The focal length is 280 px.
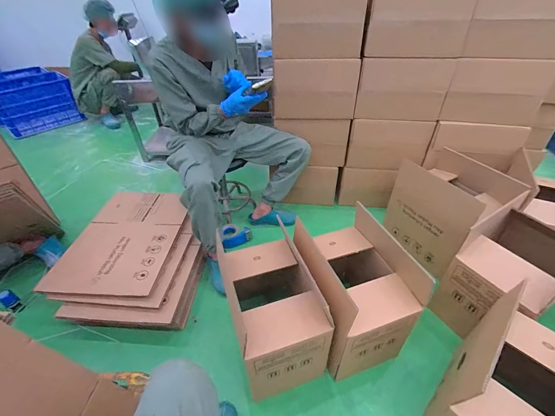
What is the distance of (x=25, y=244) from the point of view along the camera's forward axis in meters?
1.260

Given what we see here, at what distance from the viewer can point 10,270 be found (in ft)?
4.091

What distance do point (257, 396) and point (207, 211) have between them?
24.46 inches

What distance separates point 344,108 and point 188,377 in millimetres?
1208

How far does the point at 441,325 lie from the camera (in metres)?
1.004

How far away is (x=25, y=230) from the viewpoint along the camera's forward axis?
1.207m

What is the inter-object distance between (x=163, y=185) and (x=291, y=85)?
42.40 inches

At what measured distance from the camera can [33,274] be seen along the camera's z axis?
52.04 inches

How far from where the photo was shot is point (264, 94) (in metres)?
0.977

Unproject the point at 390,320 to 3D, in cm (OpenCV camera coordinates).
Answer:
(30.6, 30.6, 75.4)

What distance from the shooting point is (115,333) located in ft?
3.312

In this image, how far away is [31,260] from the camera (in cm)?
129.5

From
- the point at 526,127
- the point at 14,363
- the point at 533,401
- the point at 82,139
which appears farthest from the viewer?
the point at 82,139

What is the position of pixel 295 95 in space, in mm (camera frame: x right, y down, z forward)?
(85, -522, 1291)

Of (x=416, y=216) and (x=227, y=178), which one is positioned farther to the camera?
(x=227, y=178)

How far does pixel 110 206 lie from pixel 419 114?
149.9cm

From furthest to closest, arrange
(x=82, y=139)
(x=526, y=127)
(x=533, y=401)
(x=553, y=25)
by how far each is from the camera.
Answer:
(x=82, y=139), (x=526, y=127), (x=553, y=25), (x=533, y=401)

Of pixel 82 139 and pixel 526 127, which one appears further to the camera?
pixel 82 139

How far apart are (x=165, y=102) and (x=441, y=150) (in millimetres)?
1241

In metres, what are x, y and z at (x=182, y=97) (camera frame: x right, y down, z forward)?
(-0.381, -0.441, 1.114)

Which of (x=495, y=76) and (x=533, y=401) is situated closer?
(x=533, y=401)

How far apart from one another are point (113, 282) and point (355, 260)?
0.927 metres

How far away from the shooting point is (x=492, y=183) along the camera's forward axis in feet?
3.896
